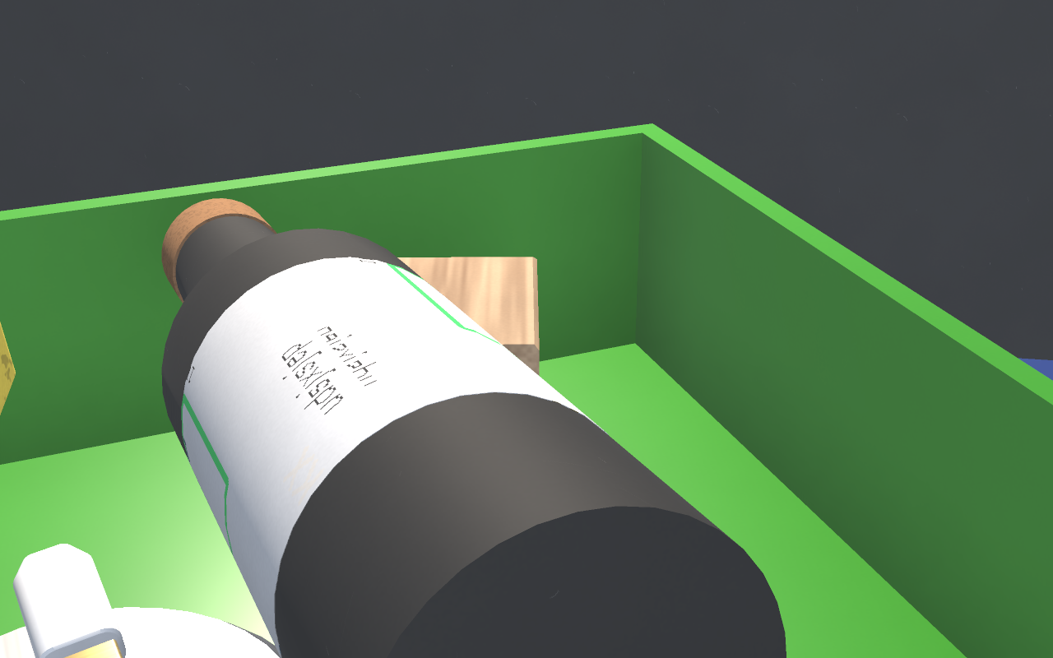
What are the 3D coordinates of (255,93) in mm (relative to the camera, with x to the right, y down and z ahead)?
(-137, -119, 720)

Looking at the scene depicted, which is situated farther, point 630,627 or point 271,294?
point 271,294

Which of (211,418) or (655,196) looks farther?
(655,196)

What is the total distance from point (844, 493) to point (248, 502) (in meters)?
0.189

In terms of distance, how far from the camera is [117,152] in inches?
29.38

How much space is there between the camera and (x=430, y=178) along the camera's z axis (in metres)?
0.415

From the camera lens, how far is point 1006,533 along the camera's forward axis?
0.304m

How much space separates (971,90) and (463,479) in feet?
1.790

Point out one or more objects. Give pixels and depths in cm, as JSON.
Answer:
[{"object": "bottle", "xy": [422, 470], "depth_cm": 18.7}]

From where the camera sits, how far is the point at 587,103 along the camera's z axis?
2.285 feet

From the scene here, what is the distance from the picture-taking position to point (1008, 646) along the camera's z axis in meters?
0.310

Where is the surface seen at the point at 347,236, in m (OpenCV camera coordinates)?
(-0.036, -0.019, 0.290)

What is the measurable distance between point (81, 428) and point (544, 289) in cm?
14.4

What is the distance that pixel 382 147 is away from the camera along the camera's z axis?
723 mm

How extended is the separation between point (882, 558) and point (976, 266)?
38.7 cm

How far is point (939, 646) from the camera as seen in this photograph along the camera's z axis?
0.329m

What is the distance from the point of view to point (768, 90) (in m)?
0.680

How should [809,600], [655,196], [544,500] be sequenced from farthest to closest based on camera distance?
[655,196], [809,600], [544,500]
